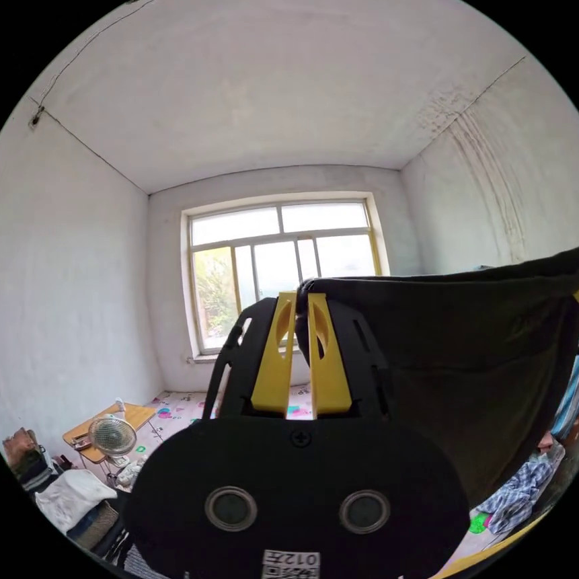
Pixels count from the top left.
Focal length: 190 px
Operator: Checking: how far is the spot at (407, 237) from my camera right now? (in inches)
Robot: 93.0 in.
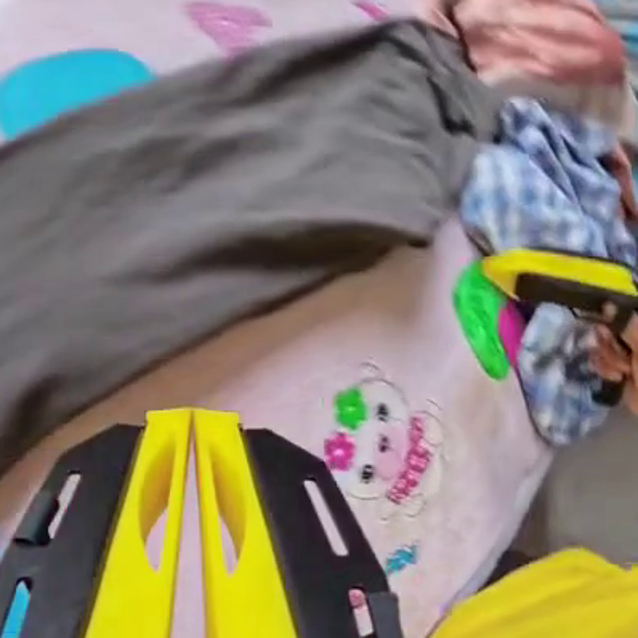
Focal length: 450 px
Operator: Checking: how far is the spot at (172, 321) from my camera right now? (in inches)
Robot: 9.9 in.
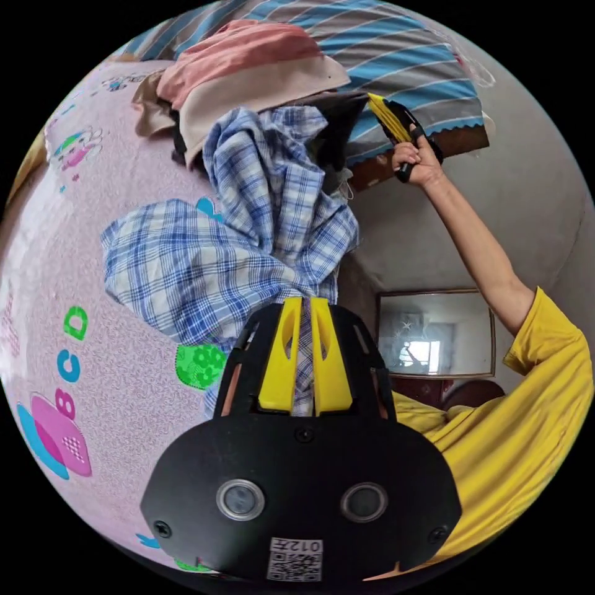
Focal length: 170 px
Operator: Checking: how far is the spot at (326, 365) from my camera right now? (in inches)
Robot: 3.0 in.
